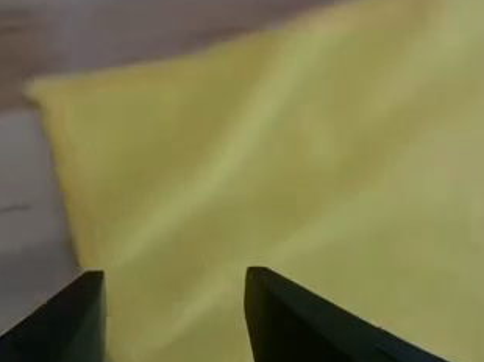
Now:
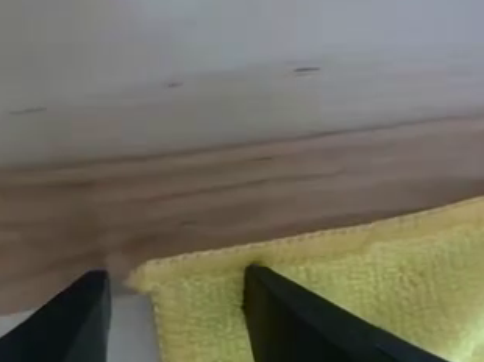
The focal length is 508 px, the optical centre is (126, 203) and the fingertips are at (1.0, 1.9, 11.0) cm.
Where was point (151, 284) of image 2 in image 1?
[37, 98]
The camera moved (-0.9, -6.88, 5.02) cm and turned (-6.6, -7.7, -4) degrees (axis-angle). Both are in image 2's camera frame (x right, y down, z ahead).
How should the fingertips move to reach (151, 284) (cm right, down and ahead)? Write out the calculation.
In image 1: (37, 98)
Lens distortion: small
Corrected for the turn = (37, 98) rotated by (6.6, 7.7, 4) degrees = (114, 33)
Parallax in y = 33 - 284 = -251 px
Pixels from centre = 33 - 203 = -170 px
Depth = (focal length × move down - pixels from centre × move ahead) / parallax = (508 × (-6.88) - (-170) × 5.02) / (-251) = (-3495.04 - (-853.4)) / (-251) = -2641.64 / (-251) = 10.5 cm
Right of the camera = (x - centre x) × depth / focal length = (151 - 126) × 10.5 / 508 = 0.5 cm
Down from the camera = (y - centre y) × depth / focal length = (284 - 203) × 10.5 / 508 = 1.7 cm
Offset = (right, down, depth) - fingertips = (0.5, 1.7, 10.5) - (1.0, 1.9, 11.0) = (-0.5, -0.2, -0.5) cm
Would the fingertips close on that exact spot? yes
